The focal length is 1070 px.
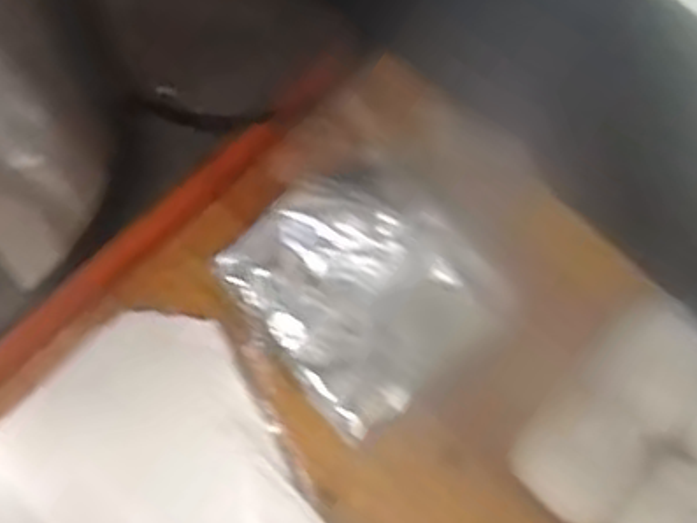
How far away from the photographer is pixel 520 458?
28.45 inches

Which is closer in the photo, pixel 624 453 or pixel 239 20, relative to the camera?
pixel 624 453

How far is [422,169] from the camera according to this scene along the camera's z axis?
831mm

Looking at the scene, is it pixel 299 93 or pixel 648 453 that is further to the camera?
pixel 299 93

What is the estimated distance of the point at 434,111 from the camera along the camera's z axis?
2.789 ft

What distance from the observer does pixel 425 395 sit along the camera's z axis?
0.74 metres

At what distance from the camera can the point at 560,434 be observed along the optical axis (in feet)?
2.37

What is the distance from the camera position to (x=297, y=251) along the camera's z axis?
0.77 metres

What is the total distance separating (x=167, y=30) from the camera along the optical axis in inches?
31.06

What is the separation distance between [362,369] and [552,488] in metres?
0.15

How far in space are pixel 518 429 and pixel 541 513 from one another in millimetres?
57

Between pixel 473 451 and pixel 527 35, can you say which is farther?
pixel 527 35

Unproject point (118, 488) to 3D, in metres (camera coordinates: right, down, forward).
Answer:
(-0.156, 0.154, 0.723)

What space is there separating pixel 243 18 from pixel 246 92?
61mm

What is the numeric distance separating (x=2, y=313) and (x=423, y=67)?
388mm

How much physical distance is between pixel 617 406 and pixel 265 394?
0.24 m

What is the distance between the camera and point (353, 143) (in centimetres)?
82.3

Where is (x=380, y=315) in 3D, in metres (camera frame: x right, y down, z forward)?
(0.022, 0.038, 0.760)

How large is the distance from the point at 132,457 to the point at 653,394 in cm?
35.5

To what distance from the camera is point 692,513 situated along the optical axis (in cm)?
70.4

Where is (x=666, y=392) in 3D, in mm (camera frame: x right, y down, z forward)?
(213, 87, 723)
